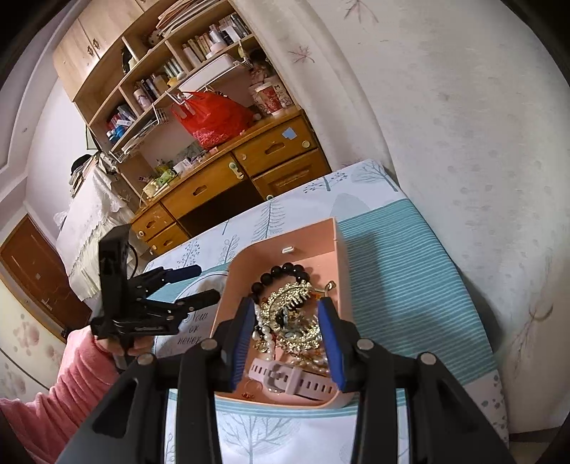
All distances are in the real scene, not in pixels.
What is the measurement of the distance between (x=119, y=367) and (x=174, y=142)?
1.552 meters

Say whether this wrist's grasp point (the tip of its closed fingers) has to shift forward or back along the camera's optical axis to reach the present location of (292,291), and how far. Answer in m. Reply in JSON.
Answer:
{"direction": "forward", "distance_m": 0.081}

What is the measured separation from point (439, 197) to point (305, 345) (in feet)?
0.584

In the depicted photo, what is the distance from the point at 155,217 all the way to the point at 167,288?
0.887m

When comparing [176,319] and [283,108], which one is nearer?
[176,319]

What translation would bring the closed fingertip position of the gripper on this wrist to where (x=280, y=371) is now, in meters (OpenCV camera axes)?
(-0.004, 0.046, -0.003)

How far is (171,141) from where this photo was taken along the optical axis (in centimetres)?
129.9

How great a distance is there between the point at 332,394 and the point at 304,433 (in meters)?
0.062

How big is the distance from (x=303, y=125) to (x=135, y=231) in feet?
3.794

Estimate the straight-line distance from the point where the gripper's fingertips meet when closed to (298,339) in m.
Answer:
0.063

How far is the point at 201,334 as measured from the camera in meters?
0.270

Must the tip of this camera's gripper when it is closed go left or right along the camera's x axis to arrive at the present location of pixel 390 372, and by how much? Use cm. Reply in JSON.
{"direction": "right", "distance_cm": 3.5}

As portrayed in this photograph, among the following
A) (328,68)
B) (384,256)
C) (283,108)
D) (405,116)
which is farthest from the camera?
(283,108)

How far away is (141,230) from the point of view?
1144 mm

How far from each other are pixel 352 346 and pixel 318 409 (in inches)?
4.65

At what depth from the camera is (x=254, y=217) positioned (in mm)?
422

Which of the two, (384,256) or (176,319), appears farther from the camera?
(384,256)

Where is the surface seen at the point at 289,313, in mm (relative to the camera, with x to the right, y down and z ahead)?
(3, 62, 195)

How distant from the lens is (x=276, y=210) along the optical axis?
40.0cm

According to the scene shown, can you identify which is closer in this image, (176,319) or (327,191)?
(176,319)

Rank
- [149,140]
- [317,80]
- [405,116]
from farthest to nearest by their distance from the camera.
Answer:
[149,140] > [317,80] > [405,116]

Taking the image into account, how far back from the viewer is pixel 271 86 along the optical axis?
857 mm

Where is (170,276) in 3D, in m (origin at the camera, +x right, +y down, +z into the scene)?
(-0.171, 0.045, 0.291)

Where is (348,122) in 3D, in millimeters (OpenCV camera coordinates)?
(159, -311, 475)

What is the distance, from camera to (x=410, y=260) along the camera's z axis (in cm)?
20.0

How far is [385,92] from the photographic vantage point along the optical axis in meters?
0.143

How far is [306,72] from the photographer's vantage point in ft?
1.363
